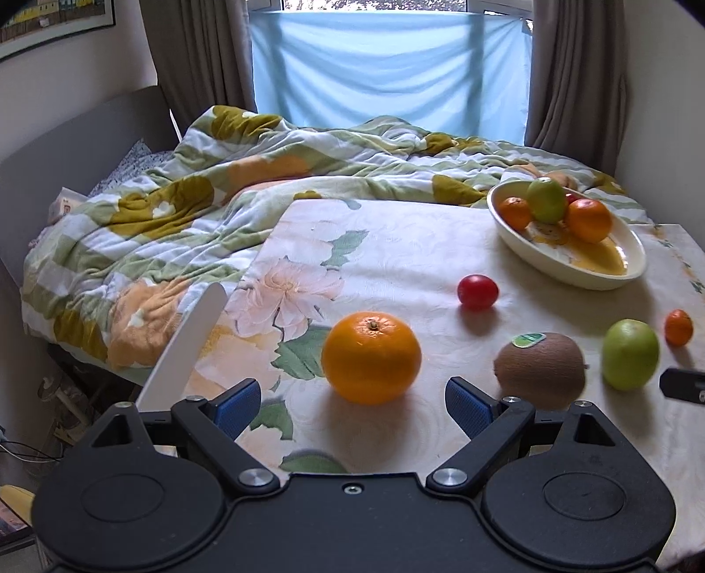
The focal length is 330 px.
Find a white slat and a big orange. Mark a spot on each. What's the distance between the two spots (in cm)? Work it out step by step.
White slat: at (183, 352), depth ≈ 19.7 cm
Big orange: at (371, 358), depth ≈ 17.0 cm
Offset across the image ≈ 12.3 cm
Depth offset = 19.7 − 17.0 = 2.7 cm
Distance = √(offset across the image² + depth offset²) = √(12.3² + 2.7²) = 12.6 cm
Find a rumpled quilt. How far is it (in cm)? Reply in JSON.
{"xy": [176, 206], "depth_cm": 78.1}
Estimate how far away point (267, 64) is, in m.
1.190
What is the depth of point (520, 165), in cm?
82.3
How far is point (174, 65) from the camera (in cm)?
102.1
